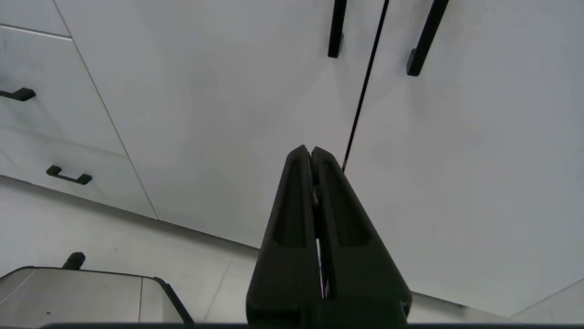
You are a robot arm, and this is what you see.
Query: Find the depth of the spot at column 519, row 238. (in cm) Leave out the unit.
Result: 42.8
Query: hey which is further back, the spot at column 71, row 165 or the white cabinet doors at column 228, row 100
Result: spot at column 71, row 165
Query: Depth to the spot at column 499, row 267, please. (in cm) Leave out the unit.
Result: 48.9
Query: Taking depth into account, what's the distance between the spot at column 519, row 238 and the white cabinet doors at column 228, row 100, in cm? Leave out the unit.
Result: 45.6
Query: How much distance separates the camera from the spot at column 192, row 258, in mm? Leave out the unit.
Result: 747
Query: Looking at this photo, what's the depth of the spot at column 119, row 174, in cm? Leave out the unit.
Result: 60.1
